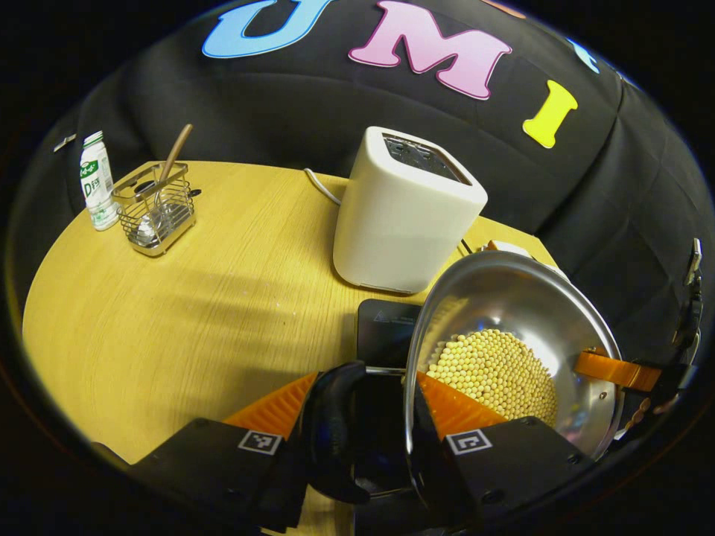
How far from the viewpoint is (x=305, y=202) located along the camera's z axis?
400 mm

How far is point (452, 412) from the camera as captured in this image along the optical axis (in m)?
0.084

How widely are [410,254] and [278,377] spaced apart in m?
0.183

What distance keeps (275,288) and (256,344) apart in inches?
3.07

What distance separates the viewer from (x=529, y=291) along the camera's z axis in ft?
0.668

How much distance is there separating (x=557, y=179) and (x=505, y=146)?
0.962 ft

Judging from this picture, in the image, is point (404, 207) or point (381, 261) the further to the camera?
point (381, 261)

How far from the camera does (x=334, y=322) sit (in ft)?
0.809

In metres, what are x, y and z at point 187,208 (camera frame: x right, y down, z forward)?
(-0.236, -0.095, 0.259)

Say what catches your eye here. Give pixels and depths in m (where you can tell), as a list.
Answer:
- table (186,321): 0.196 m
- wire basket (155,209)
- toaster (406,212): 0.196 m
- pot (521,327): 0.213 m
- cooktop (385,331): 0.193 m
- black handle (334,424)

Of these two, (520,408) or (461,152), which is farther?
(461,152)

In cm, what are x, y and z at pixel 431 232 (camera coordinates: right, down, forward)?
(6.8, -3.7, 21.0)

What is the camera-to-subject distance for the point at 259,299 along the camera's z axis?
0.242 meters

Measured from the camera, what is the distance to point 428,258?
0.237 meters

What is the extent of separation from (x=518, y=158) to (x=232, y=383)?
835mm

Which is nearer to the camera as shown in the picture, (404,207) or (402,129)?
(404,207)

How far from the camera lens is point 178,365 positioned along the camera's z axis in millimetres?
159

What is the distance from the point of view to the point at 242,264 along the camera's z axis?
270mm
